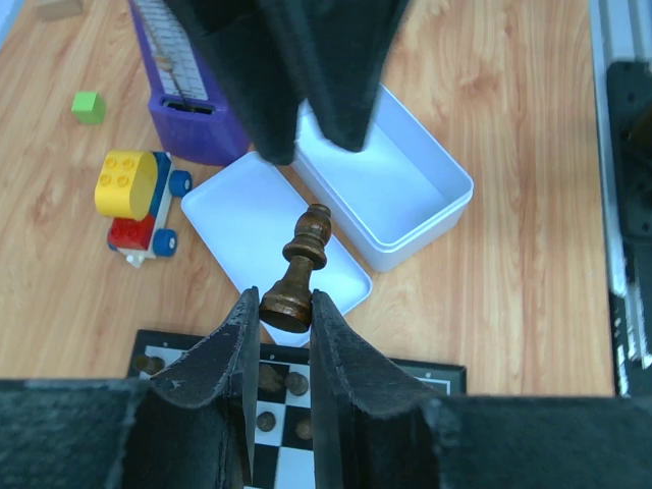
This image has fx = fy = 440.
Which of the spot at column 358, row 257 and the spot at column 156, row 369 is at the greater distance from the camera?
The spot at column 358, row 257.
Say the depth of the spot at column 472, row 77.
486 millimeters.
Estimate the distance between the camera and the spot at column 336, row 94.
121 millimeters.
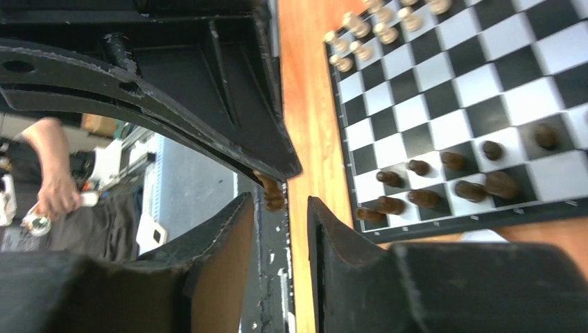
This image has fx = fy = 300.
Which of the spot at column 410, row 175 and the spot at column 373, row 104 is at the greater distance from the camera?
The spot at column 373, row 104.
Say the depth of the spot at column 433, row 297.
31 millimeters.
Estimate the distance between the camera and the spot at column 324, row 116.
420 millimeters.
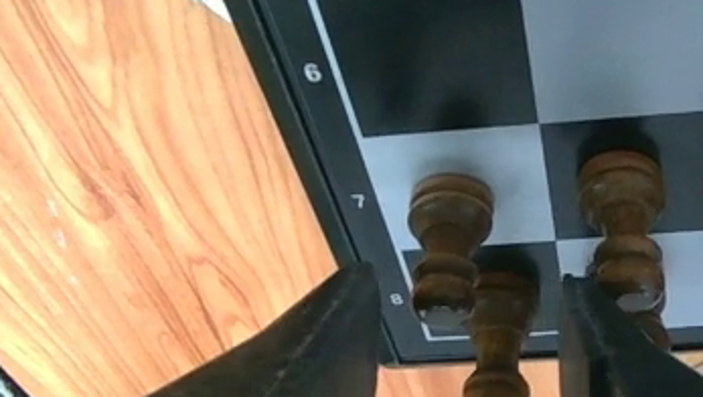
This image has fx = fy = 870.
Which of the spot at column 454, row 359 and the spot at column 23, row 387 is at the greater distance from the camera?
The spot at column 23, row 387.
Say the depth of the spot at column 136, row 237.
215 millimeters.
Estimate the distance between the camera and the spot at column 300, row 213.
200 millimeters.
